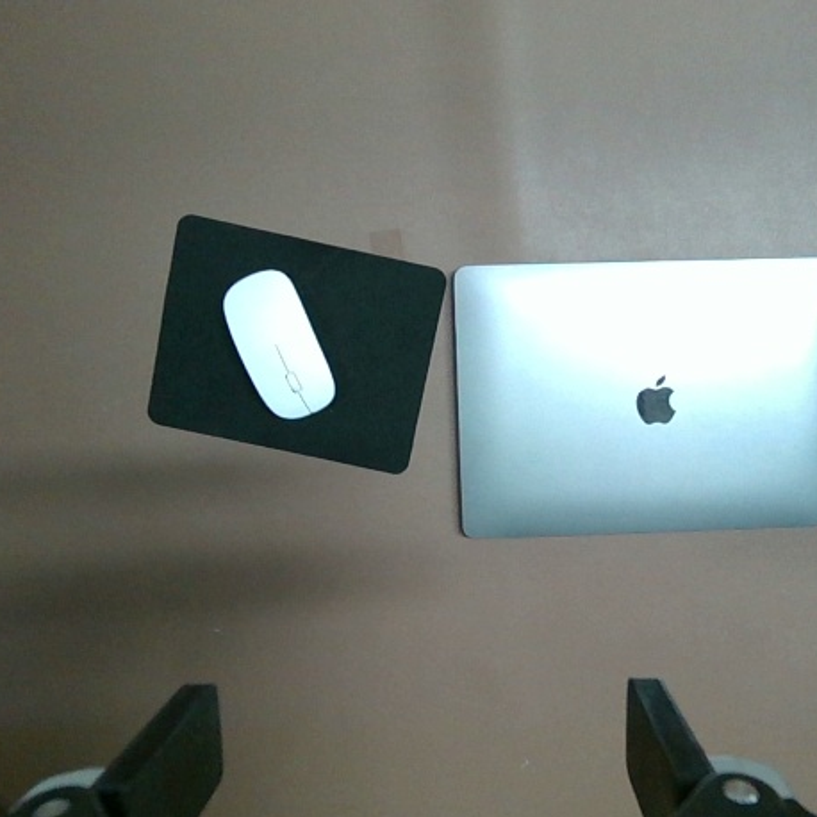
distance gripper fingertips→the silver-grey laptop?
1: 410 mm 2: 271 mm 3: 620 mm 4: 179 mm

1

